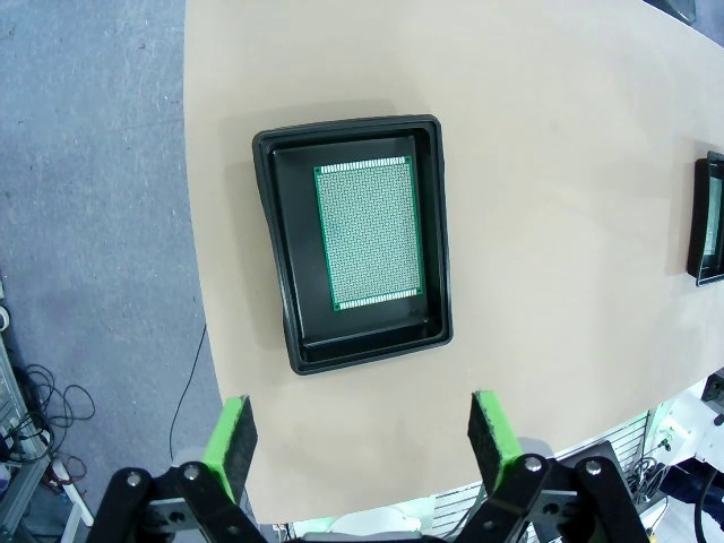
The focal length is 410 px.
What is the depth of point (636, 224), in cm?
40.6
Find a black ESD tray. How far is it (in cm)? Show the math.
Position in the image: (328, 338)
Opposite edges: (274, 253), (446, 230)
Size in pixels = √((446 - 274)² + (253 - 230)²) = 174 px
Actual size ≈ 13.2 cm
Depth = focal length · actual size / size in pixels = 410 · 13.2 / 174 = 31.1 cm
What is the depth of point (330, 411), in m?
0.37
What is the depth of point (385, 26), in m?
0.29
